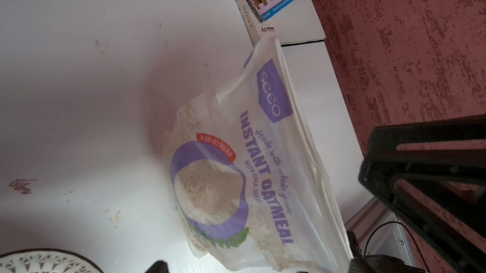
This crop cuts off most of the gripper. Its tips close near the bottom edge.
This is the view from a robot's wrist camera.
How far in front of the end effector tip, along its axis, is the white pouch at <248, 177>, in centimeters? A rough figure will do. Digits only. 8
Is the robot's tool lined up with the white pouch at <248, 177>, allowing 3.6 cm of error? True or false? True
